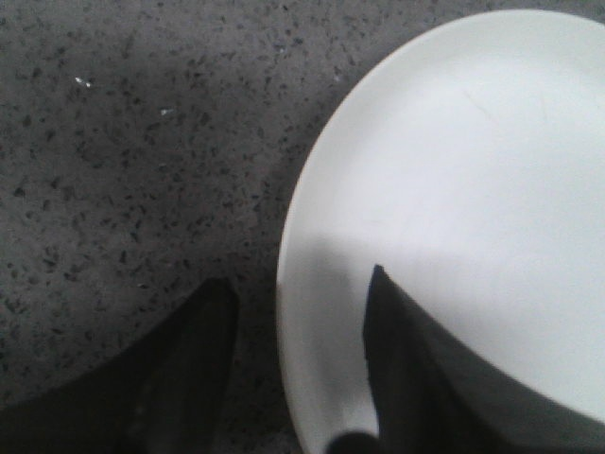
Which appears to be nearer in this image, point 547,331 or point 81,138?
point 81,138

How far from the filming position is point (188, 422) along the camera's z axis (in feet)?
0.295

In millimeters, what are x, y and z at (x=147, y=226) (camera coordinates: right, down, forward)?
(-46, 6, 137)

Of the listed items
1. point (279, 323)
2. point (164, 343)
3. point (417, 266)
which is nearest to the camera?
point (164, 343)

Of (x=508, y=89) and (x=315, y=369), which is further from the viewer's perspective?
(x=508, y=89)

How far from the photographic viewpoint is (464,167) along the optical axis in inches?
6.35

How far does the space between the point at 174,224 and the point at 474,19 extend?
0.116 meters

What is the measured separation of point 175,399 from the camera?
8.3 centimetres

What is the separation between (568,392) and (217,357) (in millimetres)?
127

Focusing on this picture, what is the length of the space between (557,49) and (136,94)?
144 mm

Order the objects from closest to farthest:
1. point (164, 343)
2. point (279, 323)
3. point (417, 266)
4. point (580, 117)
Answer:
point (164, 343), point (279, 323), point (417, 266), point (580, 117)

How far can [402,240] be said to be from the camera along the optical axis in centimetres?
15.2

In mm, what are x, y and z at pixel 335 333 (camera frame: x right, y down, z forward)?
(10, 38, 139)

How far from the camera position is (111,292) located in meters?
0.132

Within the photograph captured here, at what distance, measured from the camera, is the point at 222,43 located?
151 mm

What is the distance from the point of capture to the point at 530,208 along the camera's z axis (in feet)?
0.545

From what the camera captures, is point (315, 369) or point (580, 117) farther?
point (580, 117)

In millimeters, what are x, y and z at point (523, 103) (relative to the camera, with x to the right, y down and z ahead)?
(80, -37, 169)

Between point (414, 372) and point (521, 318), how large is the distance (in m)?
0.089

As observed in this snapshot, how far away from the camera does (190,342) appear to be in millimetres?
92

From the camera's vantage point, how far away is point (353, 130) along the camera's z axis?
0.461ft

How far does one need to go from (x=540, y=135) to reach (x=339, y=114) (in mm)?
84

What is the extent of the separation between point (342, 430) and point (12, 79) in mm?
138
